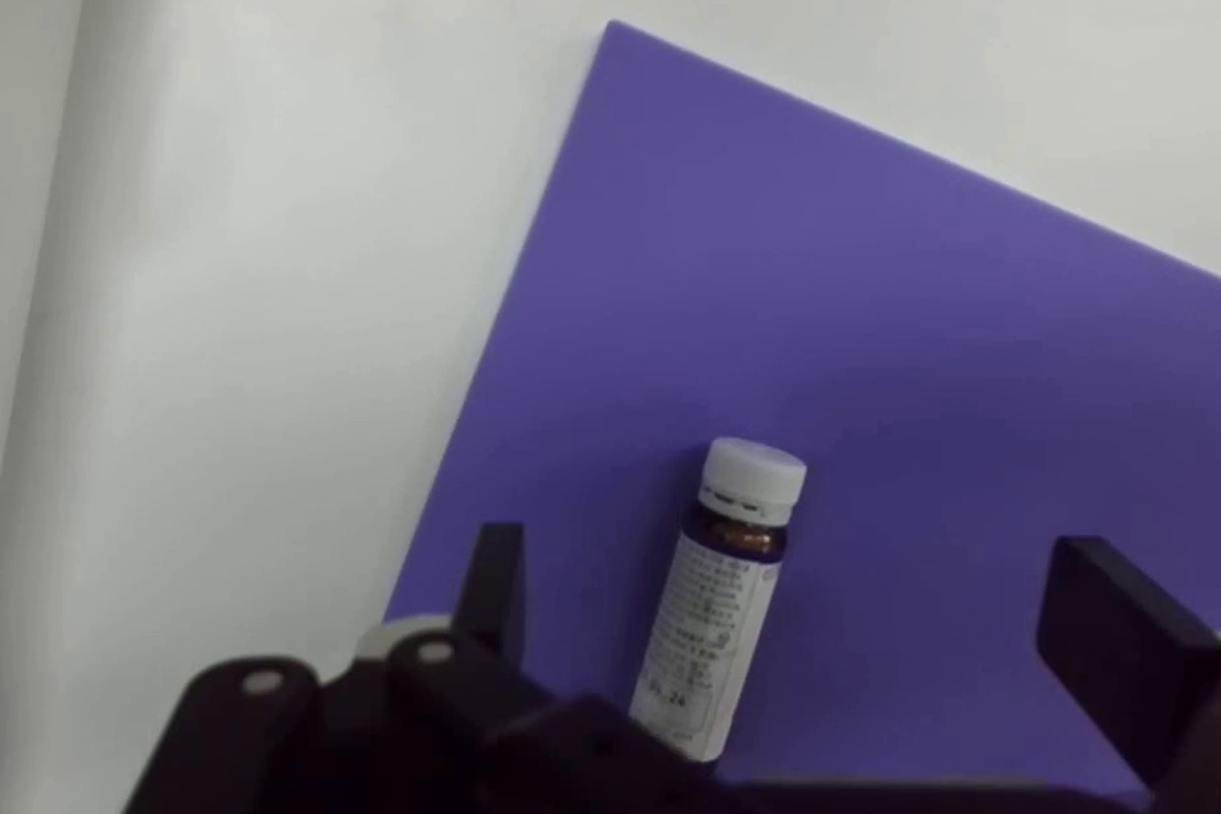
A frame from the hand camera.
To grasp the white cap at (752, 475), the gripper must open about 21 millimetres.
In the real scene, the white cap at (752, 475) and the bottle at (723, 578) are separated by 24 millimetres, point to point.
